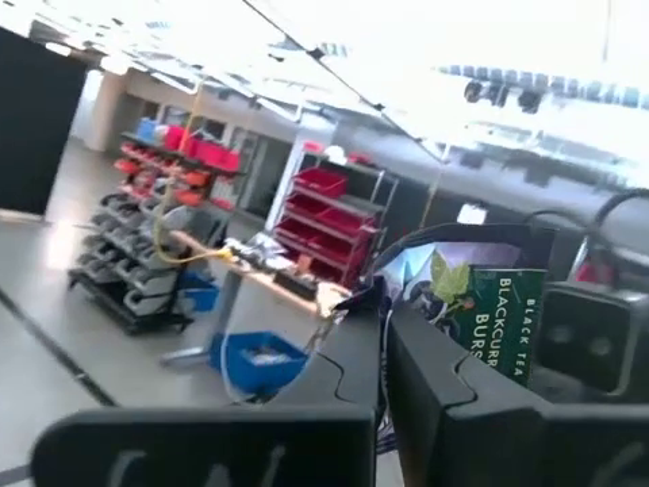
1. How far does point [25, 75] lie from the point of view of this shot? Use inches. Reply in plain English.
From where the picture was taken, point [25, 75] is about 179.9 in away.
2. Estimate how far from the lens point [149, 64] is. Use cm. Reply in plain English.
In camera coordinates, point [149, 64] has a depth of 579.9 cm.
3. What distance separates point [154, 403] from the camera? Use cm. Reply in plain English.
From the viewpoint of this photo, point [154, 403] is 253.1 cm away.
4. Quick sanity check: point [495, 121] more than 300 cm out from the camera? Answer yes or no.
Yes.
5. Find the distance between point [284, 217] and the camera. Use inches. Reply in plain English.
Point [284, 217] sits 244.1 in from the camera.
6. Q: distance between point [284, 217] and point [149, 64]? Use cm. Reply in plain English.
The real-world distance between point [284, 217] and point [149, 64] is approximately 265.3 cm.
